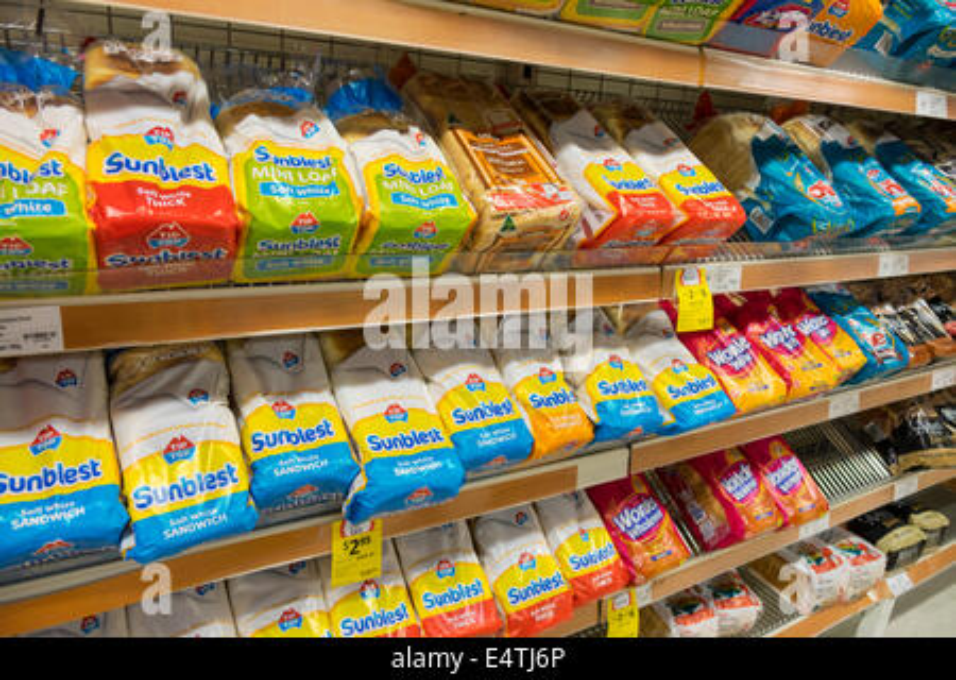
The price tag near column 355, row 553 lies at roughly 996 mm from the camera.
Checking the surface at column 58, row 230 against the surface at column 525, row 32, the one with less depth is the surface at column 58, row 230.
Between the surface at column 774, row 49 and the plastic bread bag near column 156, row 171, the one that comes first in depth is the plastic bread bag near column 156, row 171.
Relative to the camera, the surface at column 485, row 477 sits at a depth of 1079 mm.
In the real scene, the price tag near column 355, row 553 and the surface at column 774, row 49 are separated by 881 mm, point to point.
